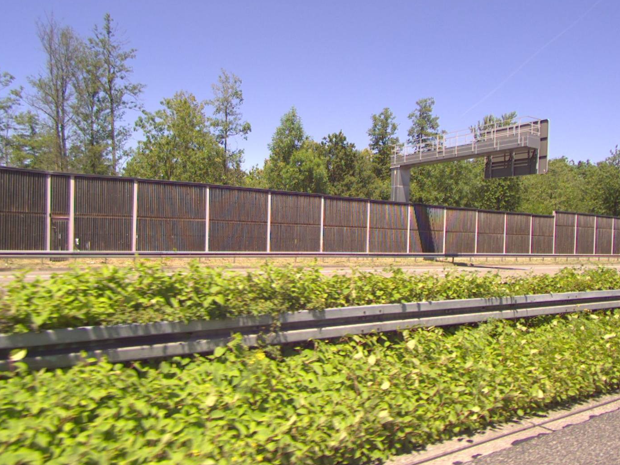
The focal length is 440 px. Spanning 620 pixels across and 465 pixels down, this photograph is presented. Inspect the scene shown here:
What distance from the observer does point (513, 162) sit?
28.2 metres

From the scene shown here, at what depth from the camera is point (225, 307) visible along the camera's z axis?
3.87 metres

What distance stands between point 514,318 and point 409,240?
27638 millimetres

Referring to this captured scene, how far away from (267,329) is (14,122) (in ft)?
88.8

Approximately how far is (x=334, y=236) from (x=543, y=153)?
13.2 metres

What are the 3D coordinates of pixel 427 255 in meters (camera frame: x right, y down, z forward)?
(9.20, 1.73, 35.38)

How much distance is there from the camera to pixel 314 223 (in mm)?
29114

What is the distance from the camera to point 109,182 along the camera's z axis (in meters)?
22.0

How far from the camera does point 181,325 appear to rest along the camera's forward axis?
3588 mm

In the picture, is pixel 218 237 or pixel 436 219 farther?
pixel 436 219

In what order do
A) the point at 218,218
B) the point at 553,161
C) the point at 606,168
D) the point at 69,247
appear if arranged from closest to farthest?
1. the point at 69,247
2. the point at 218,218
3. the point at 553,161
4. the point at 606,168

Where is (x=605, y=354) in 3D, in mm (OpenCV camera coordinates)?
(3269, 1308, 5119)

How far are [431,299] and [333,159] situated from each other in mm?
43314

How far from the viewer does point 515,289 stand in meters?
6.27

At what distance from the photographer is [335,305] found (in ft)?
15.6

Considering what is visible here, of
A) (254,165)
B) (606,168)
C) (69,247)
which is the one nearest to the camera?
(69,247)

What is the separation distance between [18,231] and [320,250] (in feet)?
52.1

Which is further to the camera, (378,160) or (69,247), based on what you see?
(378,160)

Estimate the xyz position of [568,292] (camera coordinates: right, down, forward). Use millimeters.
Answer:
(3946, 887, 7054)

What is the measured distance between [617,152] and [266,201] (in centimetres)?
4799

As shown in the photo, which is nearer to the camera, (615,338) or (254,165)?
(615,338)

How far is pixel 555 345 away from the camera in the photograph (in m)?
5.33

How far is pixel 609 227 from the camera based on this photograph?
171 ft
